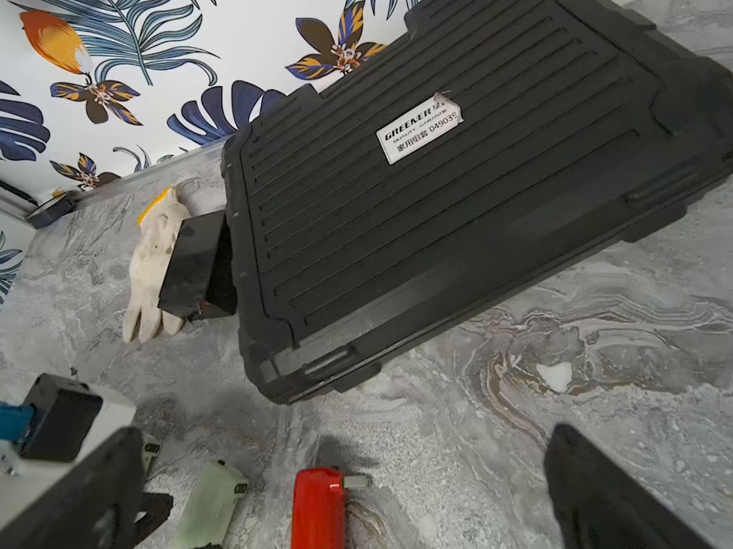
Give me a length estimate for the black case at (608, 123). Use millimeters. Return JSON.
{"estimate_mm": 355}

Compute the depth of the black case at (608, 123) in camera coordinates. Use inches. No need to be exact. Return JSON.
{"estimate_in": 10}

